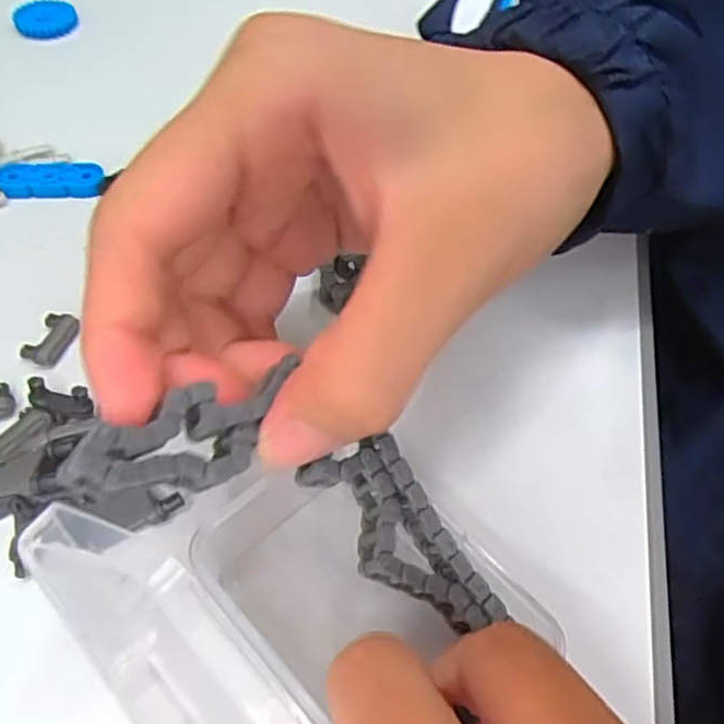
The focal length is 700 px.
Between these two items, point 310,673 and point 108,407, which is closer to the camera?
point 108,407

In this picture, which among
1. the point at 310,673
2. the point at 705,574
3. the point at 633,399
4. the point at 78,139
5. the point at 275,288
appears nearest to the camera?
the point at 310,673

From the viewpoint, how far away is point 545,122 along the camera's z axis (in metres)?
0.144

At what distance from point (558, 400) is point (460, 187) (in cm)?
10.2

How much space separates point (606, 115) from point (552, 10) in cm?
3.4

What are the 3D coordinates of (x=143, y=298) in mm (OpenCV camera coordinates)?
(-43, -12, 139)

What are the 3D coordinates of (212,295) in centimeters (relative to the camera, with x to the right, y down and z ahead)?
(-3.7, -1.7, 17.5)

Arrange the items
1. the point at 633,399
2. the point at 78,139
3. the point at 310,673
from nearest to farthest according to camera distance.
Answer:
1. the point at 310,673
2. the point at 633,399
3. the point at 78,139

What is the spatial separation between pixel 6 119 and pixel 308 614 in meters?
0.561

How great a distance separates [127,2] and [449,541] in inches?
18.40

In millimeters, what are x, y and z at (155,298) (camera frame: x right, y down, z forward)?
(-41, -13, 141)

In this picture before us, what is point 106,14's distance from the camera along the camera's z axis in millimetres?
495

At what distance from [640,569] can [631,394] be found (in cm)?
5.7

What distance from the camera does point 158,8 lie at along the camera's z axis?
1.580ft

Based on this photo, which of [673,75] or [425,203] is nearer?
[425,203]

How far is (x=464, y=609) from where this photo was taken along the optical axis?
160mm

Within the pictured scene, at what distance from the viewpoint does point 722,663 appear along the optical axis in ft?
0.928

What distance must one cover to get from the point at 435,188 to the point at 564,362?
0.105 meters

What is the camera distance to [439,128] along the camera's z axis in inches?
5.37

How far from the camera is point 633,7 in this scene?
0.559 ft

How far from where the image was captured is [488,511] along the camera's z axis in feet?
0.639

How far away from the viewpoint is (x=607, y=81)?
0.517 feet

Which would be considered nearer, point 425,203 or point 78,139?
point 425,203
